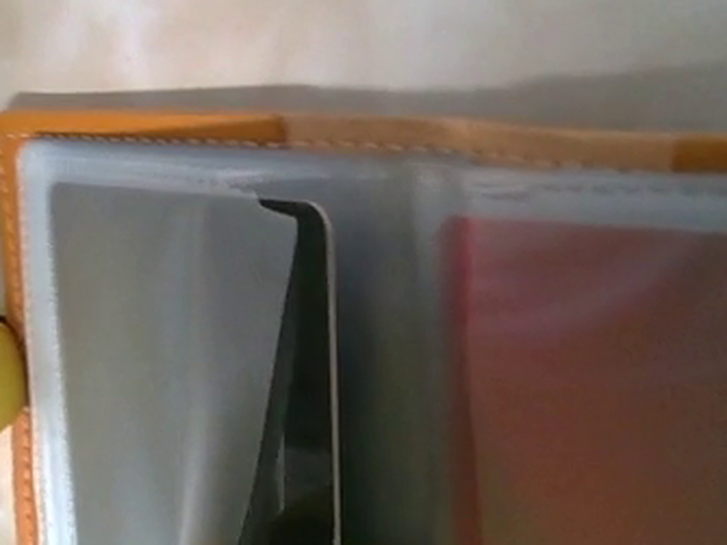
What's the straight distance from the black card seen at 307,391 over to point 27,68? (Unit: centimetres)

Looks like 7.0 cm.

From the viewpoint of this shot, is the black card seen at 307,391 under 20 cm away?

yes

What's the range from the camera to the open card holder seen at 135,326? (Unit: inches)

It's roughly 4.5 in from the lens.

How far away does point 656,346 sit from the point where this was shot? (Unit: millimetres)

I'd estimate 73 mm.

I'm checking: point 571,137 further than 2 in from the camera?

yes

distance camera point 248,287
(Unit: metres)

0.101 m or so.

